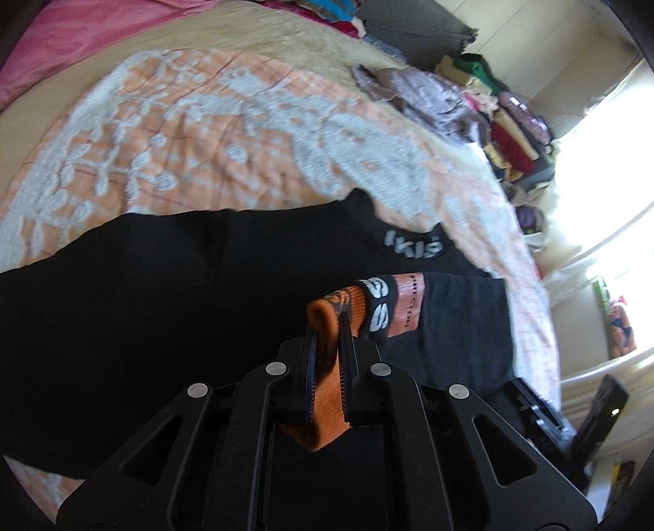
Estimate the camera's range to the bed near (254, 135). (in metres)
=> 0.237 metres
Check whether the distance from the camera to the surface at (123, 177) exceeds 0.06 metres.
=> yes
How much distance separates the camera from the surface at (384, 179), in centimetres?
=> 31.3 centimetres
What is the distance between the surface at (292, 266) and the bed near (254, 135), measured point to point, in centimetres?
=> 16.1 centimetres
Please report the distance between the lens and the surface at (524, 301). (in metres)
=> 0.392 metres
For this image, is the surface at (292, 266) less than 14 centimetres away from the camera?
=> no
